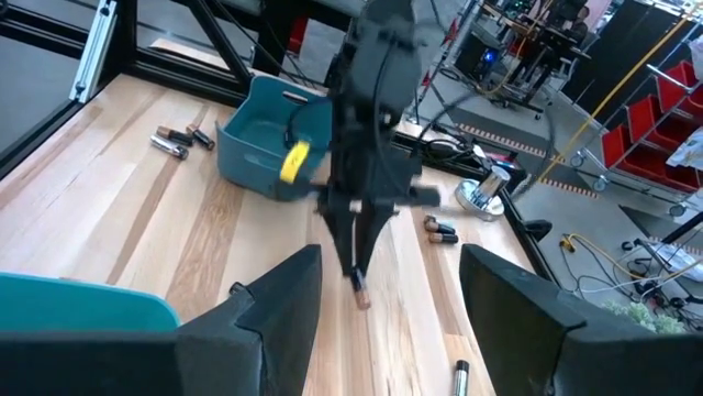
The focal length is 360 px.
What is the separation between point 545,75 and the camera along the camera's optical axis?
14.998 ft

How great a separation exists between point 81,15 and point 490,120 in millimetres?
3793

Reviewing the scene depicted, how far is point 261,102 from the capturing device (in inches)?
23.07

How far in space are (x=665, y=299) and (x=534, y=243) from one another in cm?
270.3

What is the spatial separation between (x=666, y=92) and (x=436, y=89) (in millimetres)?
2073

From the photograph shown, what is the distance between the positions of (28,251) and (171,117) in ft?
0.91

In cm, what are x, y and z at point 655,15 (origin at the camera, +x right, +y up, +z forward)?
(323.8, 199.6, 382.4)

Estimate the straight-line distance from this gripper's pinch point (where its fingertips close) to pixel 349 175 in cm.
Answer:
24.0

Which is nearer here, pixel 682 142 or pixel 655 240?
pixel 655 240

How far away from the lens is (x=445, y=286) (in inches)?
19.52

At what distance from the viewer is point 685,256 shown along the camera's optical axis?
272.0 cm

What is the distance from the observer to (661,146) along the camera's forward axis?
132.08 inches

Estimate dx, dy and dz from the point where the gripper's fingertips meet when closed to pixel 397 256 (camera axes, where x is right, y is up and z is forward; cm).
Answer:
(4.5, -6.2, 39.3)

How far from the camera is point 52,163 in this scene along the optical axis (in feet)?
1.29

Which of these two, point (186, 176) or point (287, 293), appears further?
point (186, 176)

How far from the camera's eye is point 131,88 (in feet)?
1.80

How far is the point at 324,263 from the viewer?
442 mm

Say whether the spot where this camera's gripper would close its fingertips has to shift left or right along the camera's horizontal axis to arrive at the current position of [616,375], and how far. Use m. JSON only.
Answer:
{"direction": "right", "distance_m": 0.026}

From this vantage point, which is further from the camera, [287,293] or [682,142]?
[682,142]

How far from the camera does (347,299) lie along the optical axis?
1.360 feet

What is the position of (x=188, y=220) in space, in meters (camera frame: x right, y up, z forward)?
(-0.197, -0.024, 0.411)

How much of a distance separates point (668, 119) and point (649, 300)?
1.82 metres

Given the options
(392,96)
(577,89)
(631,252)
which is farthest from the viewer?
(577,89)

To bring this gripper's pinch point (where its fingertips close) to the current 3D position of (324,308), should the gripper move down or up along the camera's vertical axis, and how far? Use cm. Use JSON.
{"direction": "down", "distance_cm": 10.2}

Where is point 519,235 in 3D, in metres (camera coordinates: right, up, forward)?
(0.303, -0.068, 0.665)

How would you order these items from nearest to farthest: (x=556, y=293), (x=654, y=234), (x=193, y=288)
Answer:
(x=556, y=293) < (x=193, y=288) < (x=654, y=234)

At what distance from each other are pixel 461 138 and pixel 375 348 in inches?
24.13
